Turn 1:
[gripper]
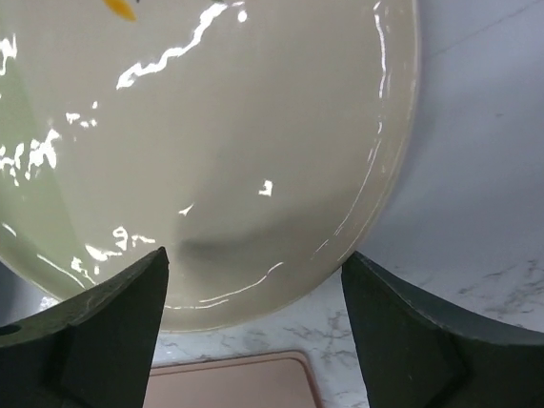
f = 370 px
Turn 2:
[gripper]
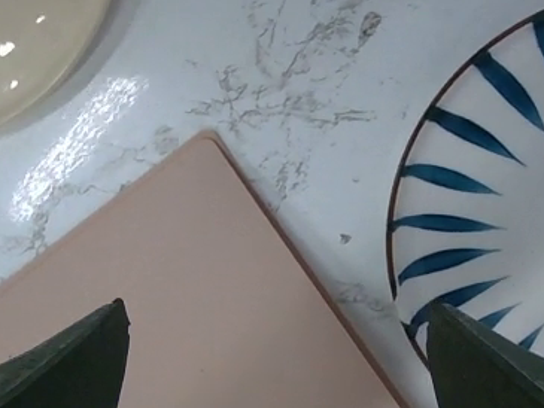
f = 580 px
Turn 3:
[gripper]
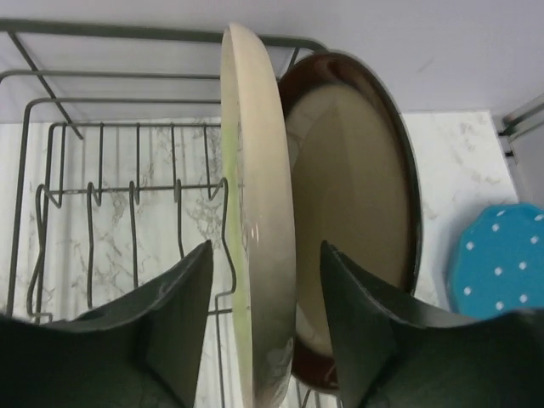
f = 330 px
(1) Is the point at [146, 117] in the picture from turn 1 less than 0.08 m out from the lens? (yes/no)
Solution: no
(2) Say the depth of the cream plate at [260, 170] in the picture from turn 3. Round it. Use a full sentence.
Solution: The cream plate at [260, 170] in the picture from turn 3 has a depth from the camera of 0.11 m.
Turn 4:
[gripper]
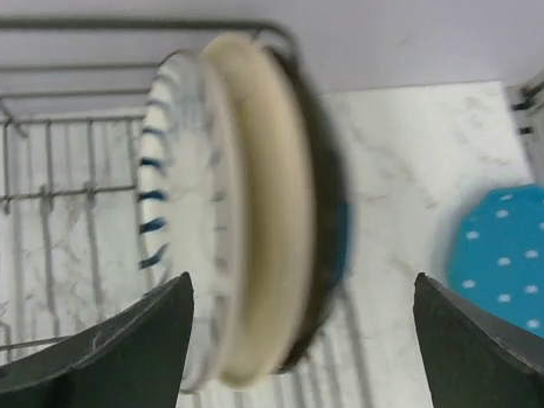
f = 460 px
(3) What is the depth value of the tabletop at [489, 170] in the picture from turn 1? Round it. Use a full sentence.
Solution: The distance from the camera to the tabletop at [489, 170] in the picture from turn 1 is 0.13 m.
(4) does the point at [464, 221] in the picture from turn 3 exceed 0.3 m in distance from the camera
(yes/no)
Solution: yes
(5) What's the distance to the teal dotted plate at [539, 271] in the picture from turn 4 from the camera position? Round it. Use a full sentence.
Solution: Relative to the camera, the teal dotted plate at [539, 271] in the picture from turn 4 sits at a depth of 0.43 m.
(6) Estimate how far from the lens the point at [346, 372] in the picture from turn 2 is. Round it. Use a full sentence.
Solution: From the look of it, the point at [346, 372] in the picture from turn 2 is 0.27 m from the camera.
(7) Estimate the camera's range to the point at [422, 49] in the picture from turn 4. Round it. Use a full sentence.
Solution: From the look of it, the point at [422, 49] in the picture from turn 4 is 0.41 m from the camera.
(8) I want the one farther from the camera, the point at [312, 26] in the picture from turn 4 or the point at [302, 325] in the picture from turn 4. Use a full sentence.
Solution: Checking the point at [312, 26] in the picture from turn 4 against the point at [302, 325] in the picture from turn 4, the farther from the camera turns out to be the point at [312, 26] in the picture from turn 4.
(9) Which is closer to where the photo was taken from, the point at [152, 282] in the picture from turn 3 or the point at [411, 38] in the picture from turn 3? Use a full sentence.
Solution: Of the point at [152, 282] in the picture from turn 3 and the point at [411, 38] in the picture from turn 3, the lower depth value goes to the point at [152, 282] in the picture from turn 3.
